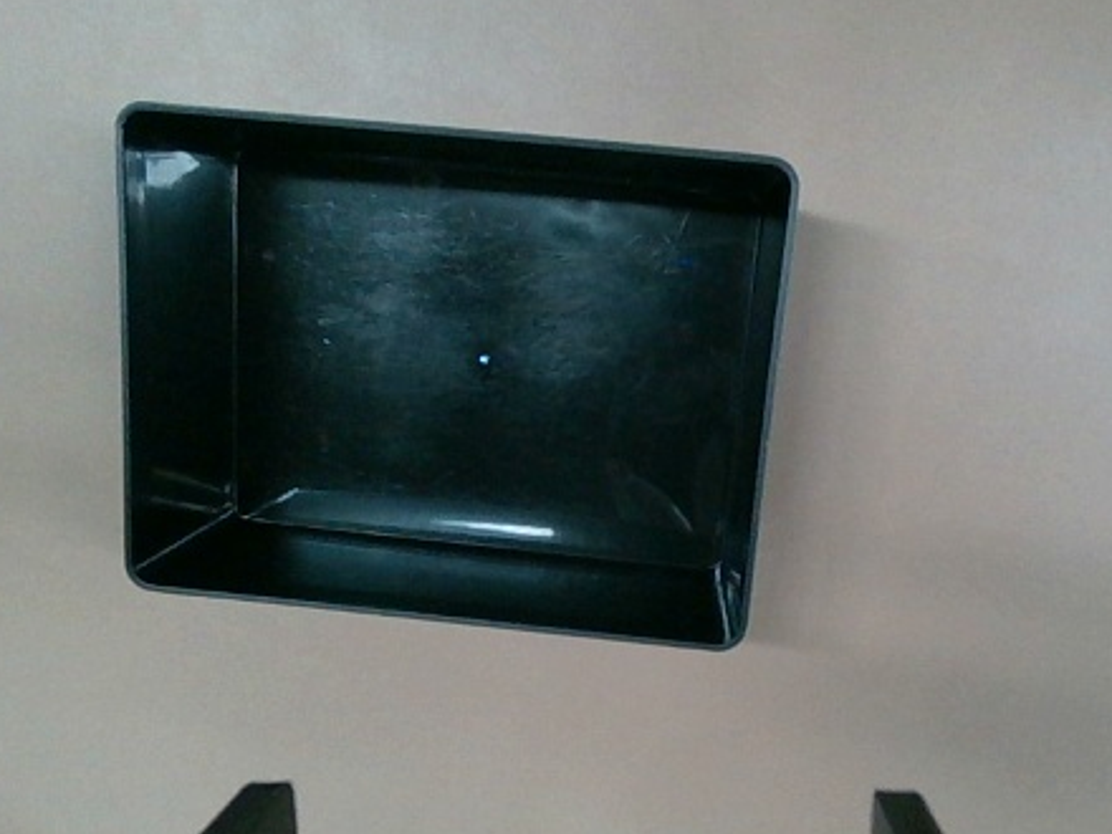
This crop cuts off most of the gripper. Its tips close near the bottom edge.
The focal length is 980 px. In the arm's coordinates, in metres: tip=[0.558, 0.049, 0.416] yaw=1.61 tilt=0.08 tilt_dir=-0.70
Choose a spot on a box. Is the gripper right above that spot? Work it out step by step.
Box: at (441, 569)
Going straight down, the gripper lands at: (671, 433)
Error right in the image ≈ -0.133 m
Error up in the image ≈ -0.073 m
Image right, in the arm's axes = (cos(yaw), sin(yaw)) = (cos(1.61), sin(1.61)) = (-0.039, 0.999)
Image up, in the arm's axes = (-sin(yaw), cos(yaw)) = (-0.999, -0.039)
Move = error right × image right + error up × image up = -0.133 × (-0.039, 0.999) + (-0.073) × (-0.999, -0.039) = (0.078, -0.130) m
New position = tip + move = (0.558, 0.049) + (0.078, -0.130) = (0.636, -0.081) m
Length of the move = √(0.078² + (-0.130)²) = 0.152 m
Lined up (within 0.02 m)? 0.152 ≥ 0.02, so no
